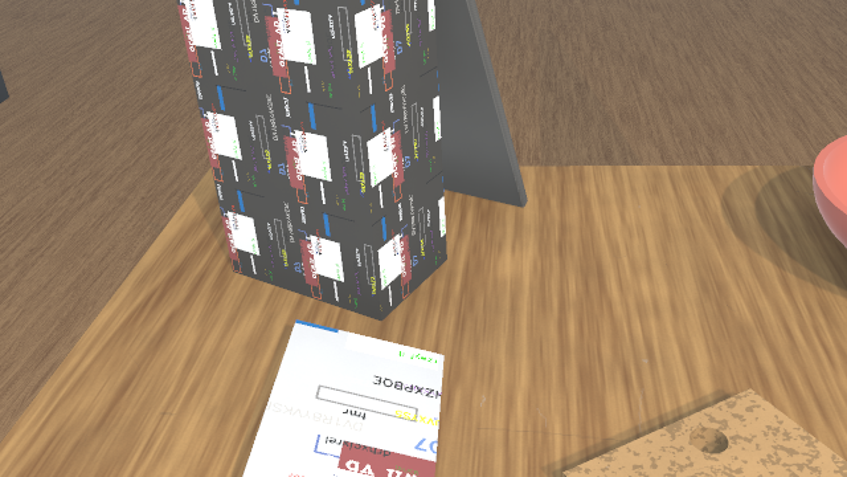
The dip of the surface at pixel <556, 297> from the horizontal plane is 0°.
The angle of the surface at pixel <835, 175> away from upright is 26°.
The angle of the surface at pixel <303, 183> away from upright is 0°.
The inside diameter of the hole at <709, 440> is 13 millimetres.
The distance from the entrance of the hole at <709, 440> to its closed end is 8 millimetres.
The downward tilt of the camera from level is 30°.
